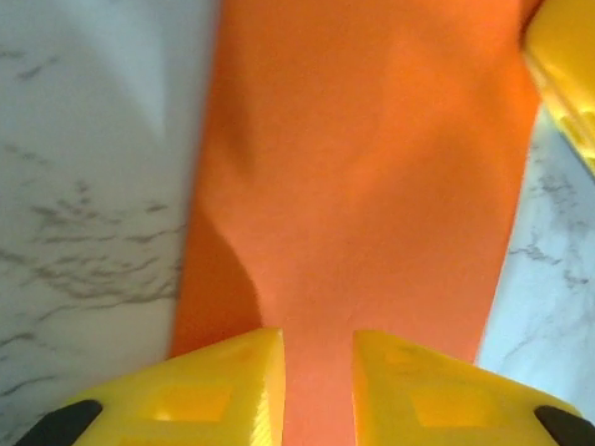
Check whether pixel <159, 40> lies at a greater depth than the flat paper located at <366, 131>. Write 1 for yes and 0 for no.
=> 0
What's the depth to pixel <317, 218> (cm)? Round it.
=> I'd say 9cm.
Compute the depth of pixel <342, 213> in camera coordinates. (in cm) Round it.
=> Approximately 9cm.
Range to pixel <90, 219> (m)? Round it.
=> 0.06m or so.
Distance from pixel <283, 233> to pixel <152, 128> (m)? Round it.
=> They're about 0.03m apart.
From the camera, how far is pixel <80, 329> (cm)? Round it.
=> Estimated at 7cm.
